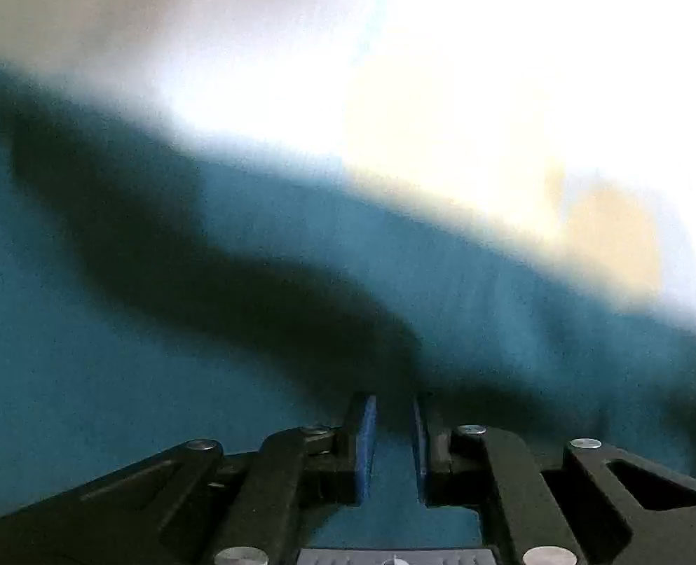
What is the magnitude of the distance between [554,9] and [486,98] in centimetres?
15.0

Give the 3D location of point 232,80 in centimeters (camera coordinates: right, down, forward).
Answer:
(-6.5, -11.1, 26.8)

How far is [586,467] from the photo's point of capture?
0.082 meters

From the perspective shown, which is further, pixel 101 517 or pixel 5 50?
pixel 5 50

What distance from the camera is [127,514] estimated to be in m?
0.071

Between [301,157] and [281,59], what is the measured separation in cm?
7.4

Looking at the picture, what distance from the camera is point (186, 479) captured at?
0.272ft

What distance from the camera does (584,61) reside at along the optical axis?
0.335m

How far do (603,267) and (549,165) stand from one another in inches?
2.68

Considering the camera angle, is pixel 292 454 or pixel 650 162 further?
pixel 650 162

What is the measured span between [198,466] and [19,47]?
1.001 feet

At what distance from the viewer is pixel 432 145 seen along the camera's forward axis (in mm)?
272

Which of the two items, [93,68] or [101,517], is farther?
[93,68]

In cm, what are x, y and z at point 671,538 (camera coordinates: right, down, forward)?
(4.7, 3.8, 6.0)

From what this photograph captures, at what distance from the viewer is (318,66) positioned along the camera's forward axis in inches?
11.12

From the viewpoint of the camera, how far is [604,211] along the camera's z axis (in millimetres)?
277

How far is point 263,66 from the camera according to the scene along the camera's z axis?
0.905ft

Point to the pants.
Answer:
[47,255]
